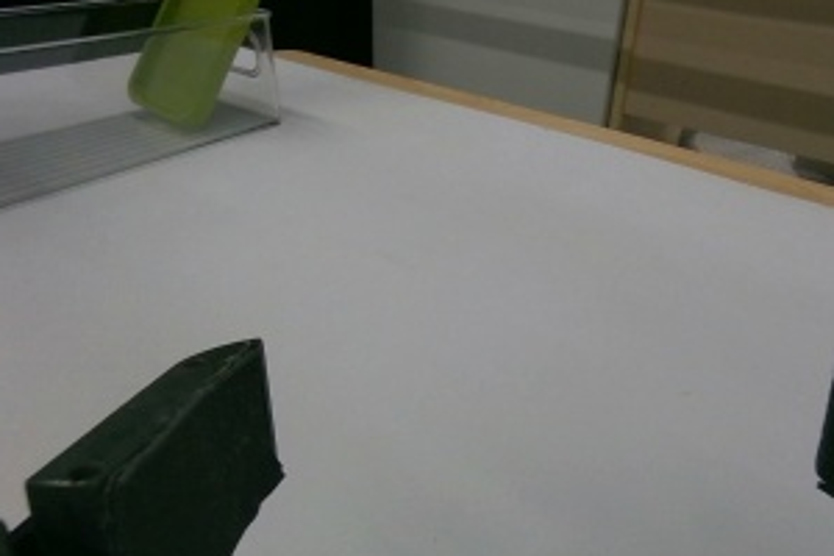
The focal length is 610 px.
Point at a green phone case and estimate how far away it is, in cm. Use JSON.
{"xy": [187, 56], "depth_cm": 36.5}
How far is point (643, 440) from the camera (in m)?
0.208
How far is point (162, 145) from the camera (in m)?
0.376
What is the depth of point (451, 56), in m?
1.659
